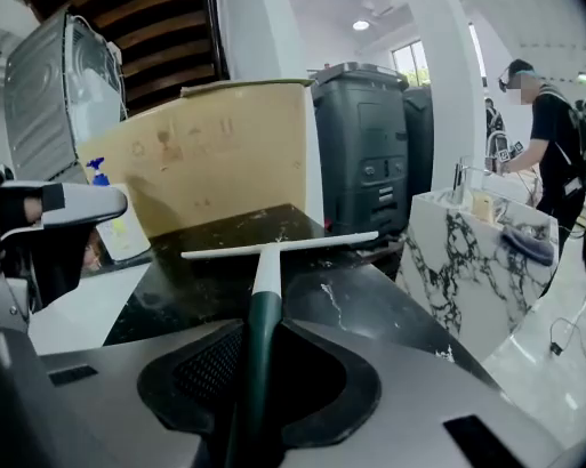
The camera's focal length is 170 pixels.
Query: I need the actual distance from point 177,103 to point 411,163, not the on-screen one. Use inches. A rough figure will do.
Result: The distance is about 46in.
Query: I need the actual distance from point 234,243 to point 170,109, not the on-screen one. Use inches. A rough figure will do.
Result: The distance is about 11in.
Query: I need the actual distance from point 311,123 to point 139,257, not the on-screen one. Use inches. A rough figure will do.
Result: The distance is about 24in.
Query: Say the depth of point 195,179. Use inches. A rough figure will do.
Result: About 12in from the camera.
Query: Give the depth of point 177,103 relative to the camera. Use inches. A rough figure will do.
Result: The depth is 9in.
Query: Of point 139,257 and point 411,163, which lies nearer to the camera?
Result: Going with point 139,257.
